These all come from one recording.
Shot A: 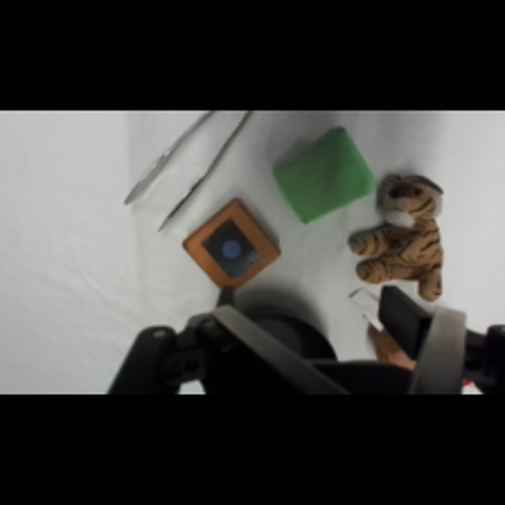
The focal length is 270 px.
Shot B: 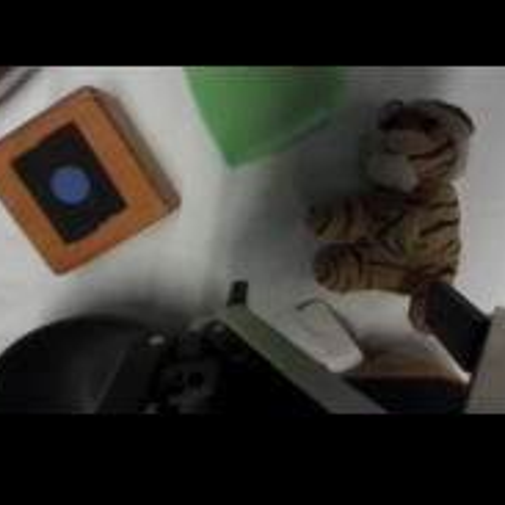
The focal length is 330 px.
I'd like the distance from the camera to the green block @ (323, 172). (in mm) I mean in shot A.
301
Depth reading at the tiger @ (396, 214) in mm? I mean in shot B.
203
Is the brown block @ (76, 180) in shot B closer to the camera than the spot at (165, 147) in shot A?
Yes
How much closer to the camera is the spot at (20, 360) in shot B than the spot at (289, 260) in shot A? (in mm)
148
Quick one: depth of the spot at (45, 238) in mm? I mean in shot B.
221
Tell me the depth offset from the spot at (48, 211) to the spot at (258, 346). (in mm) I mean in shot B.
-122
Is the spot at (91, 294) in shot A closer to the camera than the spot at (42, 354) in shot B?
No
